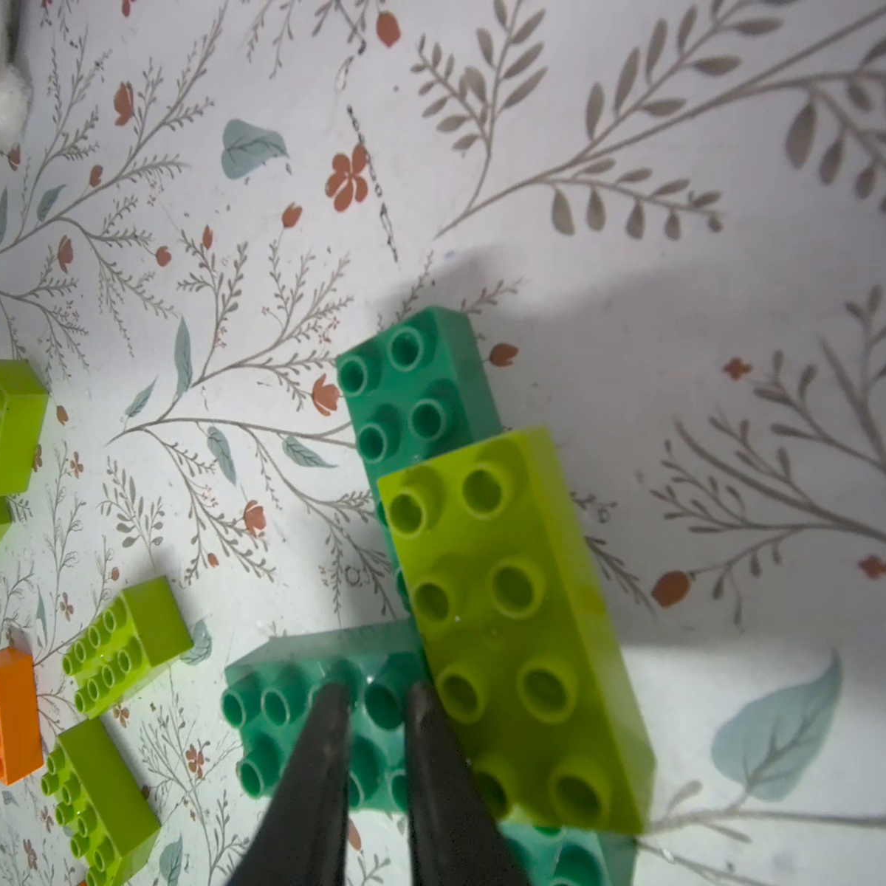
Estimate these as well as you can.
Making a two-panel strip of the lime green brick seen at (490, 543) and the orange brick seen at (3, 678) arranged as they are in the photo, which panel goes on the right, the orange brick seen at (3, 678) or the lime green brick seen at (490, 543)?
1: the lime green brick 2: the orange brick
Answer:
1
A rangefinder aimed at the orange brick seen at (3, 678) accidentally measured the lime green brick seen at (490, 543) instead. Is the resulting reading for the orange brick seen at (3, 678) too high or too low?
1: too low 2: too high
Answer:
1
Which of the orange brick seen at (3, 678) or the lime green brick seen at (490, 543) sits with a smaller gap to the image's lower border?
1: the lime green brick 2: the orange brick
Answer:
2
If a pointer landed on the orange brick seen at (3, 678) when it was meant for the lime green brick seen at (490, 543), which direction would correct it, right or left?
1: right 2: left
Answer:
1
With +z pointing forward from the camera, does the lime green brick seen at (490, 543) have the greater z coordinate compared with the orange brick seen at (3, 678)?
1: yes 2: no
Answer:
2
